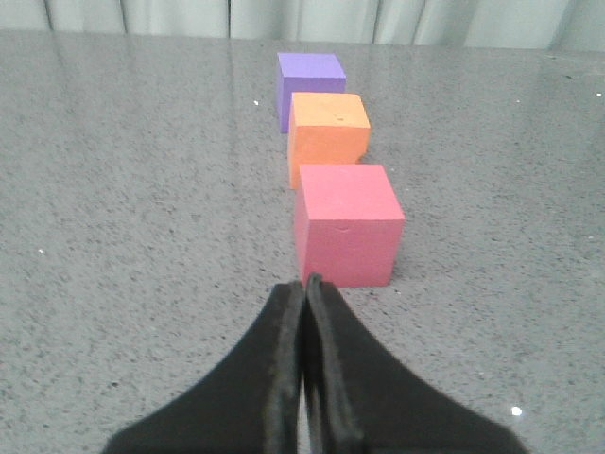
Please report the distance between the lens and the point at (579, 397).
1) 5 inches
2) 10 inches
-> 2
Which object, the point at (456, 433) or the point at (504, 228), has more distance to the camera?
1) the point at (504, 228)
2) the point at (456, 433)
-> 1
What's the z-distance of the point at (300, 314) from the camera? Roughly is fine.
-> 4 inches
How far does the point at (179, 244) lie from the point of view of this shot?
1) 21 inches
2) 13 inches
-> 2
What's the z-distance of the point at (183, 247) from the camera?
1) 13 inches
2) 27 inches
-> 1
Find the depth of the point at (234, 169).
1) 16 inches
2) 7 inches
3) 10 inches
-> 1
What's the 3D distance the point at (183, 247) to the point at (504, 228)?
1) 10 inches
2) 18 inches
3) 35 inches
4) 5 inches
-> 1
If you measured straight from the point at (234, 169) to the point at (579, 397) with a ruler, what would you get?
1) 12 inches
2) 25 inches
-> 1
